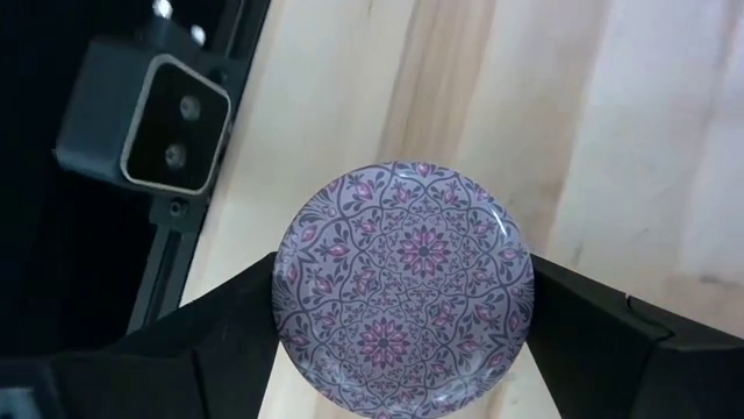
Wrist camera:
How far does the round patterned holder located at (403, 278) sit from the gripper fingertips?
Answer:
2.7 cm.
